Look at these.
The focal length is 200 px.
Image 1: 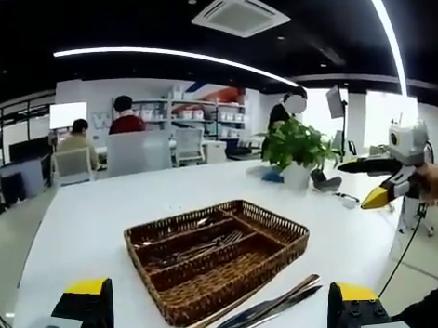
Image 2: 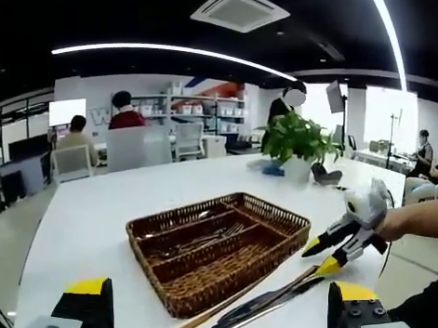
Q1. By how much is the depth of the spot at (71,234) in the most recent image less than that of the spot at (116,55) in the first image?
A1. 3.03 m

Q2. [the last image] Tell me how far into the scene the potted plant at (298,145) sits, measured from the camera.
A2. 0.80 m

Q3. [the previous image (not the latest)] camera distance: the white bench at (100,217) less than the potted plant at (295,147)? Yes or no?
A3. yes

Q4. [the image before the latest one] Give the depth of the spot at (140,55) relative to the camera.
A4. 3.67 m

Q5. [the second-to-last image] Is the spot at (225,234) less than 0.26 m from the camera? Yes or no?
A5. no

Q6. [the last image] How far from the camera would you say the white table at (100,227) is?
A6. 0.45 m

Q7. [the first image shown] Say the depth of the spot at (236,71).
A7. 4.96 m

